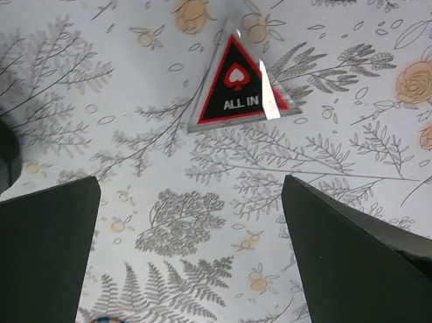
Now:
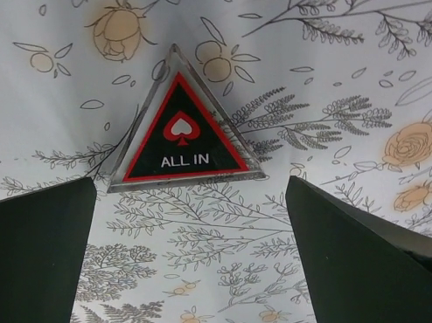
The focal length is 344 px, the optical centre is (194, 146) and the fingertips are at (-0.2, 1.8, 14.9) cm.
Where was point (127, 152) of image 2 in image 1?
[199, 100]
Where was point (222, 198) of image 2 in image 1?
[272, 142]
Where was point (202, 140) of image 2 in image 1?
[252, 85]
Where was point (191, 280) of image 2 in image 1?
[255, 231]
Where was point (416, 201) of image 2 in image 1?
out of view
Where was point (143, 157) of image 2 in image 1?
[211, 102]
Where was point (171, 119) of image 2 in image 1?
[229, 69]
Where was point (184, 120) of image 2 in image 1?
[238, 69]
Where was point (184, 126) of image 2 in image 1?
[238, 74]
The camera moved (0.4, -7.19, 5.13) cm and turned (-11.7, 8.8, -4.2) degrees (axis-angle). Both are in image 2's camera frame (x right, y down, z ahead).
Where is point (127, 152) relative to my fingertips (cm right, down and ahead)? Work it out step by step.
Same point in image 1: (199, 100)
Lens distortion: small
Corrected for the turn = (199, 100) rotated by (11.7, -8.8, 4.2) degrees = (151, 23)
Shift in y = 23 − 152 = -129 px
Pixels from centre = 23 − 146 = -123 px
Depth = (focal length × move down − pixels from centre × move ahead) ÷ shift = (344 × (-7.19) − (-123) × 5.13) ÷ (-129) = (-2473.36 − (-630.99)) ÷ (-129) = -1842.37 ÷ (-129) = 14.3 cm
Right of the camera = (x − centre x) × depth ÷ focal length = (127 − 194) × 14.3 ÷ 344 = -2.8 cm
Down from the camera = (y − centre y) × depth ÷ focal length = (152 − 146) × 14.3 ÷ 344 = 0.2 cm
From the fingertips = (right, down, depth) − fingertips = (-2.8, 0.2, 14.3) − (-0.2, 1.8, 14.9) = (-2.6, -1.6, -0.6) cm
Between the fingers? maybe
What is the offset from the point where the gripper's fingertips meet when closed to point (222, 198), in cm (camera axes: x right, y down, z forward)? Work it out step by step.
Same point in image 1: (272, 142)
Lens distortion: small
Corrected for the turn = (272, 142) rotated by (11.7, -8.8, 4.2) degrees = (222, 75)
Shift in y = 75 − 198 = -123 px
Pixels from centre = 75 − 146 = -71 px
Depth = (focal length × move down − pixels from centre × move ahead) ÷ shift = (344 × (-7.19) − (-71) × 5.13) ÷ (-123) = (-2473.36 − (-364.23)) ÷ (-123) = -2109.13 ÷ (-123) = 17.1 cm
Right of the camera = (x − centre x) × depth ÷ focal length = (222 − 194) × 17.1 ÷ 344 = 1.4 cm
Down from the camera = (y − centre y) × depth ÷ focal length = (198 − 146) × 17.1 ÷ 344 = 2.6 cm
From the fingertips = (right, down, depth) − fingertips = (1.4, 2.6, 17.1) − (-0.2, 1.8, 14.9) = (1.6, 0.8, 2.2) cm
Between the fingers? no
